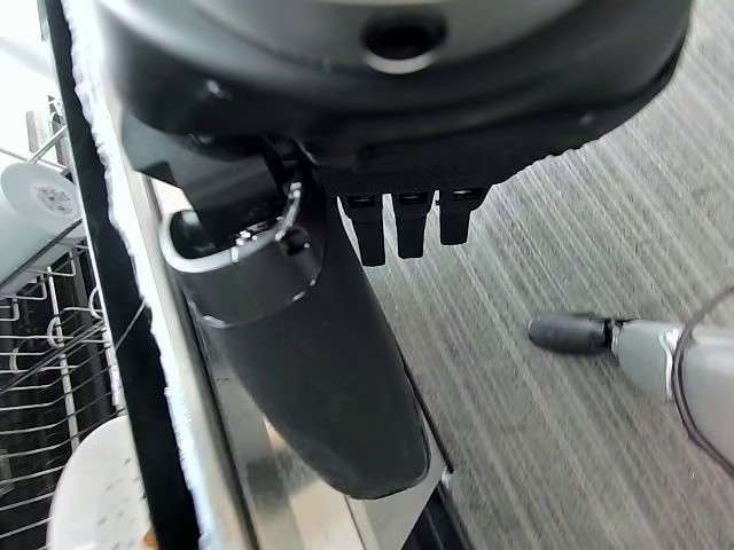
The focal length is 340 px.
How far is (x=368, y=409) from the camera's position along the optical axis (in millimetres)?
74

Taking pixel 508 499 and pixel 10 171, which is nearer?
pixel 10 171

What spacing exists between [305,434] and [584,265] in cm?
57.5

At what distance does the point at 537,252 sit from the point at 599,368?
0.193 m

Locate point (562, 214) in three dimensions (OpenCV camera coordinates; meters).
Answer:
(0.312, -0.112, 0.549)

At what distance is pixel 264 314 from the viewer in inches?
2.25

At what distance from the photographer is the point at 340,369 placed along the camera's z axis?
0.218 feet

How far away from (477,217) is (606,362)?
0.294m

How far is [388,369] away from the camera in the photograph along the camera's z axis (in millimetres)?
74

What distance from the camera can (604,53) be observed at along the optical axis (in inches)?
1.63

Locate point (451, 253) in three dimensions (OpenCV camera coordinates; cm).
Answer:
(14.7, -5.4, 59.8)

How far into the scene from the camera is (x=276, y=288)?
55 mm

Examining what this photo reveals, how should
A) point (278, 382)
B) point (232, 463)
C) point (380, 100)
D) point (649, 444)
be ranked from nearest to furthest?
point (380, 100) < point (278, 382) < point (232, 463) < point (649, 444)

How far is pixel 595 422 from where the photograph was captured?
49.1cm

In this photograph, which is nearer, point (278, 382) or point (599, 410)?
point (278, 382)

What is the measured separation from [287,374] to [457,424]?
0.557 metres

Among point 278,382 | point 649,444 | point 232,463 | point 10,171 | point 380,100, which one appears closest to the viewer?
point 380,100

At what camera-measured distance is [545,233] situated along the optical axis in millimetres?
553

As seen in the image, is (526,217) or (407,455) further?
(526,217)

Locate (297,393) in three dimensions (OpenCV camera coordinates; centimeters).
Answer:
(-1.4, 2.1, 6.6)

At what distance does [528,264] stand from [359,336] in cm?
55.4

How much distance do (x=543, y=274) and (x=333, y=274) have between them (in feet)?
1.840

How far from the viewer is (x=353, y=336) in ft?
0.217
